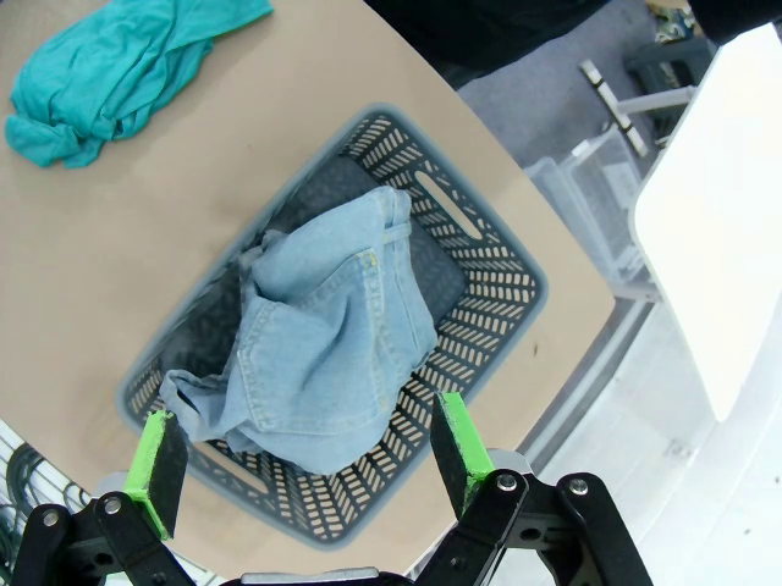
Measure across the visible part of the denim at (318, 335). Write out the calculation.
Actual span ≈ 26.3 cm
Edges: (245, 451), (406, 196)
Span in pixels = √((406 − 245)² + (451 − 196)²) = 302 px
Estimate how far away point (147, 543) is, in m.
0.073
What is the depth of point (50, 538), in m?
0.065
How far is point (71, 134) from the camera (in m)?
0.297
